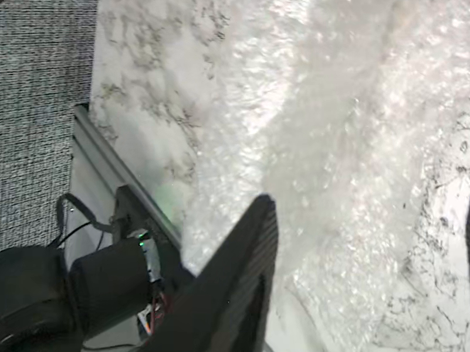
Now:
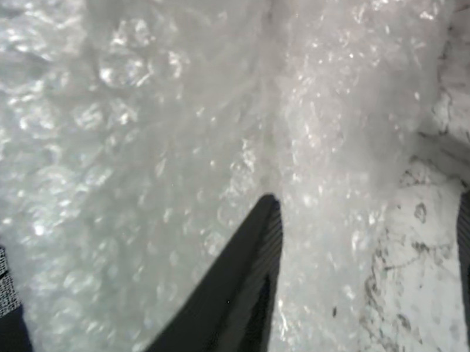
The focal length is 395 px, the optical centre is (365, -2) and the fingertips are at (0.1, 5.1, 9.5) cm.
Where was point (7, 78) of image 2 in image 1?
[280, 28]
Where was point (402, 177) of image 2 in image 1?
[455, 126]
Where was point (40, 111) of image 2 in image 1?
[287, 48]
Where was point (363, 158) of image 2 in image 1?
[431, 114]
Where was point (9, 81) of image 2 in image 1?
[281, 30]
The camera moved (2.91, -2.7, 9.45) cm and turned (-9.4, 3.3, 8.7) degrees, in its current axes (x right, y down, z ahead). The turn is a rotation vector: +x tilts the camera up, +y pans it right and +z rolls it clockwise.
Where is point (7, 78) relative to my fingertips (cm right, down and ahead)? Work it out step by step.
Same point in image 1: (280, 28)
Lens distortion: small
With the camera's turn undone = (280, 28) rotated by (9.4, -3.3, -8.7) degrees = (257, -22)
Parallax in x = 257 - 7 = 250 px
Pixels from centre = 257 - 365 = -108 px
Depth = (focal length · move right - pixels from centre · move ahead) / parallax = (395 · 2.91 - (-108) · 9.45) / 250 = (1149.45 - (-1020.6)) / 250 = 2170.05 / 250 = 8.7 cm
Right of the camera = (x - centre x) · depth / focal length = (7 - 365) · 8.7 / 395 = -7.9 cm
Down from the camera = (y - centre y) · depth / focal length = (78 - (-2)) · 8.7 / 395 = 1.8 cm
From the fingertips = (right, down, depth) - fingertips = (-7.9, 1.8, 8.7) - (0.1, 5.1, 9.5) = (-8.0, -3.3, -0.8) cm
Is that point where the fingertips would close? no
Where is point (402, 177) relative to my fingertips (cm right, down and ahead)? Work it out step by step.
Same point in image 1: (455, 126)
Lens distortion: small
With the camera's turn undone = (455, 126) rotated by (9.4, -3.3, -8.7) degrees = (441, 44)
Parallax in y = 44 - 177 = -133 px
Pixels from centre = 44 - (-2) = 46 px
Depth = (focal length · move down - pixels from centre · move ahead) / parallax = (395 · (-2.7) - 46 · 9.45) / (-133) = (-1066.5 - 434.7) / (-133) = -1501.2 / (-133) = 11.3 cm
Right of the camera ≈ 1.1 cm
Down from the camera ≈ 4.8 cm
From the fingertips = (right, down, depth) - fingertips = (1.1, 4.8, 11.3) - (0.1, 5.1, 9.5) = (1.0, -0.3, 1.8) cm
Is that point where the fingertips would close? no
